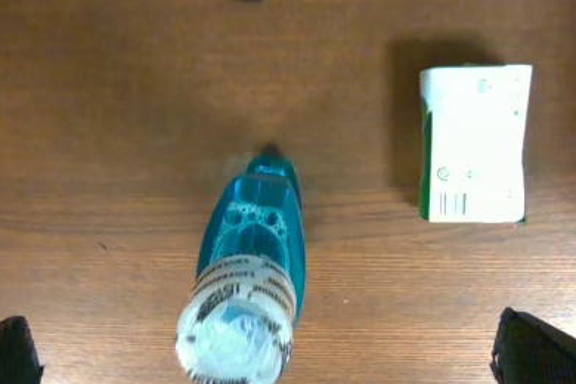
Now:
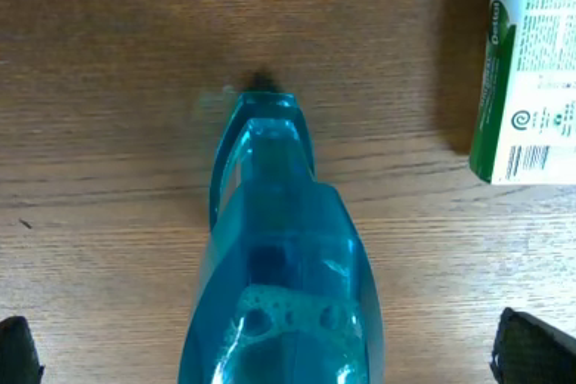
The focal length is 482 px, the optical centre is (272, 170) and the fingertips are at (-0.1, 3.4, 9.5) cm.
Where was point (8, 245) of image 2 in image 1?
[89, 263]
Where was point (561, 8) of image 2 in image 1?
[460, 101]
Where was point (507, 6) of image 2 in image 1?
[426, 100]
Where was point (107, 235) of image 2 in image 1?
[158, 258]
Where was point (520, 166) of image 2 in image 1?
[448, 207]
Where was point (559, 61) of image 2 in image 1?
[463, 135]
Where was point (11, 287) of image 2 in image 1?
[85, 296]
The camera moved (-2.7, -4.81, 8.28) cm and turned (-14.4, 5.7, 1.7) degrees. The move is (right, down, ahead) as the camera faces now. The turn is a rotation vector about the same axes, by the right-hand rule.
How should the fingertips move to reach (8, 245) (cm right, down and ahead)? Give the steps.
Match in image 1: (89, 263)
Lens distortion: small
With the camera's turn undone = (89, 263) rotated by (14.4, -5.7, -1.7) degrees = (37, 148)
Shift in y = 148 - 245 = -97 px
Pixels from centre = 148 - 170 = -22 px
Depth = (focal length · move down - pixels from centre · move ahead) / shift = (482 · (-4.81) - (-22) · 8.28) / (-97) = (-2318.42 - (-182.16)) / (-97) = -2136.26 / (-97) = 22.0 cm
Right of the camera = (x - centre x) · depth / focal length = (8 - 272) · 22.0 / 482 = -12.0 cm
Down from the camera = (y - centre y) · depth / focal length = (245 - 170) · 22.0 / 482 = 3.4 cm
Offset = (right, down, depth) - fingertips = (-12.0, 3.4, 22.0) - (-0.1, 3.4, 9.5) = (-11.9, 0.0, 12.5) cm
Between the fingers? no
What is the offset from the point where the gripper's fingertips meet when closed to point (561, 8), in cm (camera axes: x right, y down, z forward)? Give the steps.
Match in image 1: (460, 101)
Lens distortion: small
With the camera's turn undone = (460, 101) rotated by (14.4, -5.7, -1.7) degrees = (414, -31)
Shift in x = 414 - 561 = -147 px
Pixels from centre = 414 - 272 = 142 px
Depth = (focal length · move right - pixels from centre · move ahead) / shift = (482 · (-2.7) - 142 · 8.28) / (-147) = (-1301.4 - 1175.76) / (-147) = -2477.16 / (-147) = 16.9 cm
Right of the camera ≈ 10.3 cm
Down from the camera ≈ -5.8 cm
Offset = (right, down, depth) - fingertips = (10.3, -5.8, 16.9) - (-0.1, 3.4, 9.5) = (10.4, -9.2, 7.4) cm
Between the fingers? no
